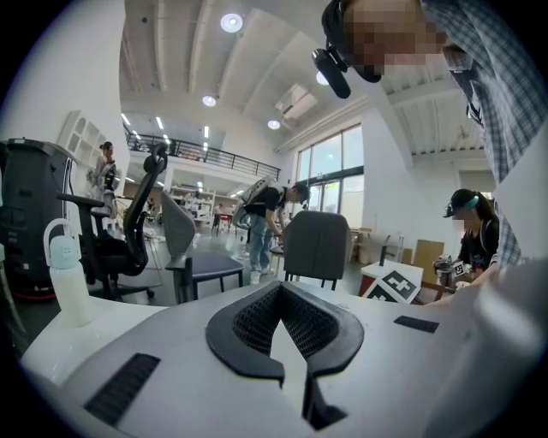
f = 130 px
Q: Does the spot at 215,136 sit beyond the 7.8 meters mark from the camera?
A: No.
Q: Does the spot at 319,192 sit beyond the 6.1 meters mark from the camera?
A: No.
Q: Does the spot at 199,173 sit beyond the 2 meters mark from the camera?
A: Yes.
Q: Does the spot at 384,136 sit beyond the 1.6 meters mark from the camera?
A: Yes.
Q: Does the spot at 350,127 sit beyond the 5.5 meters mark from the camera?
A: No.
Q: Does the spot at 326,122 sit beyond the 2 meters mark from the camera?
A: Yes.
